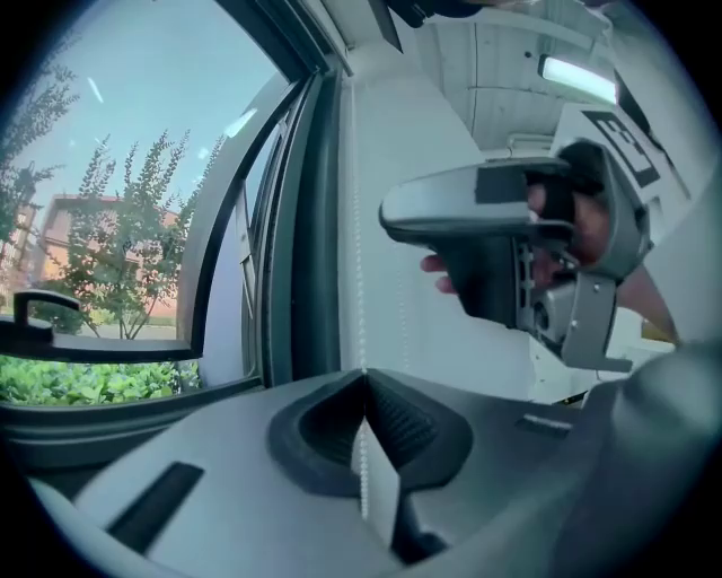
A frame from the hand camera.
**distance camera the spot at pixel (283, 151)**
20.6 cm

**Looking at this photo, what's the depth of the spot at pixel (223, 211)?**
25.4 cm

**Estimate the distance from the camera to the spot at pixel (348, 173).**
25.8 cm

**If I drew a straight line from the spot at pixel (348, 173) to the spot at pixel (217, 253), how long would it be?**
28.1 cm

